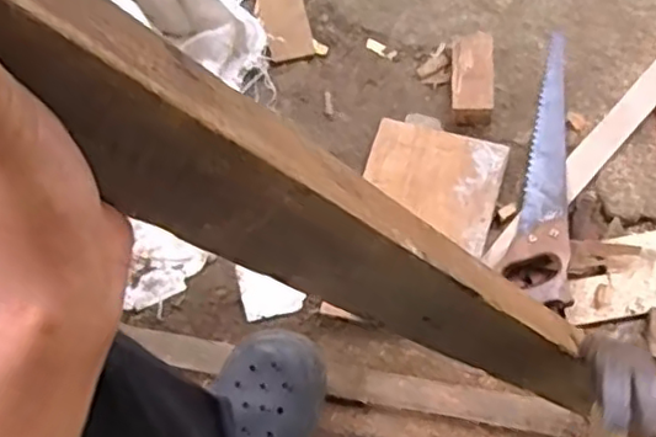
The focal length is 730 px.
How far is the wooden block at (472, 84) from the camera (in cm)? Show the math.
Edges: (473, 33), (472, 125)
Physical span: about 12.2 cm
Apparent span = sqrt((473 - 472)^2 + (125 - 33)^2) = 92 px
Depth = focal length * physical span / apparent span = 730 * 12.2 / 92 = 96.8 cm
